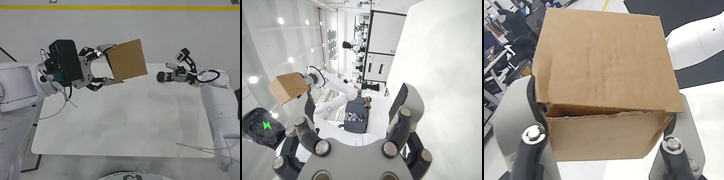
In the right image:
will need to grip the carton at (606, 89), how wide is it
Give it in millimeters. Digits only.
78
Let me know the depth of the carton at (606, 89). Give it in millimeters. Digits only.
106
